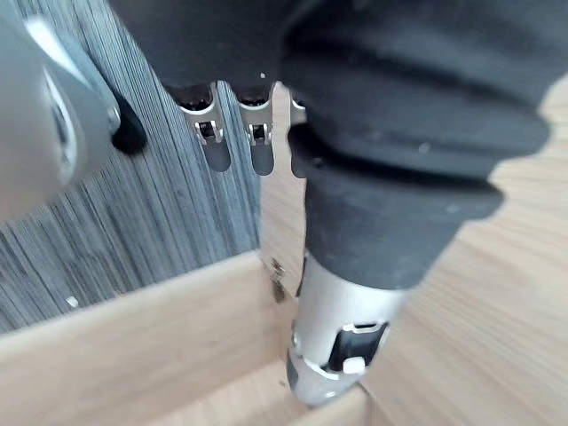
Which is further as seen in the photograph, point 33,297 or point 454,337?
point 33,297

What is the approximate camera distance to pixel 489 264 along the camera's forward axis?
19.0 cm

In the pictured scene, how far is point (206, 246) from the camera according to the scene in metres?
0.689

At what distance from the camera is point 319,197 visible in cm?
6.0

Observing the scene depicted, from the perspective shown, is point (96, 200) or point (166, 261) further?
point (166, 261)

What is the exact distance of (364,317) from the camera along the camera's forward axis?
80mm

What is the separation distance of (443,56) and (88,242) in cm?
70.0

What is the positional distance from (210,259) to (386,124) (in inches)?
28.03

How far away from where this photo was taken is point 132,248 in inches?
24.08

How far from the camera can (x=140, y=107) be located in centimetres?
52.8

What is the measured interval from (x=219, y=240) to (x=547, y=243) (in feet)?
2.100

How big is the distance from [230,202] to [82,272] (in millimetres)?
349

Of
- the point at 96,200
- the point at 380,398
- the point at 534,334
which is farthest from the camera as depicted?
the point at 96,200

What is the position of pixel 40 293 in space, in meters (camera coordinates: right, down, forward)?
(-0.525, 0.150, 0.560)

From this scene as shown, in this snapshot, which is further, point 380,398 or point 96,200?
point 96,200

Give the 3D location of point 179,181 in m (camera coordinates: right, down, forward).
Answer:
(-0.254, -0.090, 0.609)

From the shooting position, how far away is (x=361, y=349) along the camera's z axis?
0.098 meters

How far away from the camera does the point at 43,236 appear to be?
1.744ft

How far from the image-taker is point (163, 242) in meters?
0.639

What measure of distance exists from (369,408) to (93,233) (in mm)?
600

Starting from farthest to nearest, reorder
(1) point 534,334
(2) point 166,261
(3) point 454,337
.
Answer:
(2) point 166,261, (3) point 454,337, (1) point 534,334

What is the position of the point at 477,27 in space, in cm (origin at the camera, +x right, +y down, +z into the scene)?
(2.4, -2.5, 3.4)

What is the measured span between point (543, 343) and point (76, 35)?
710 mm
